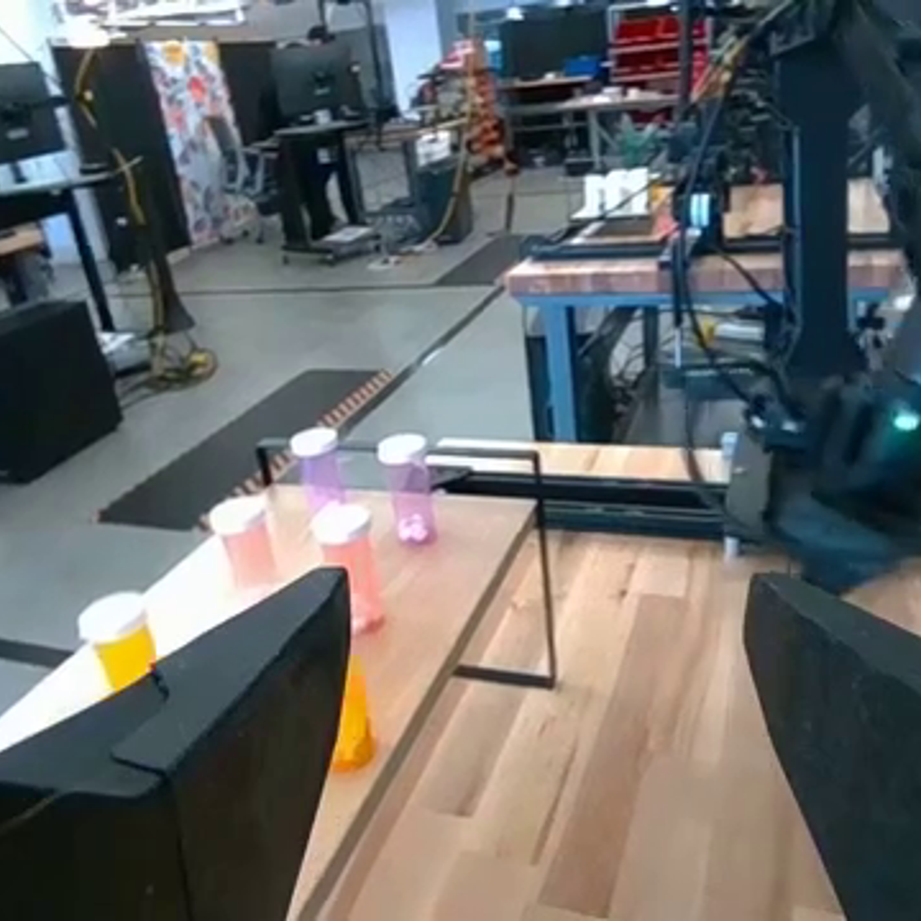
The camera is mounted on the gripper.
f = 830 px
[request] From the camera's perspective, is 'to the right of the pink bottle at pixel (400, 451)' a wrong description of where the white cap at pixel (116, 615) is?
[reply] Yes.
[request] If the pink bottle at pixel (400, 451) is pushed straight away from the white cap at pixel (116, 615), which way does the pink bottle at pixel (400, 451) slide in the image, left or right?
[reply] Right.
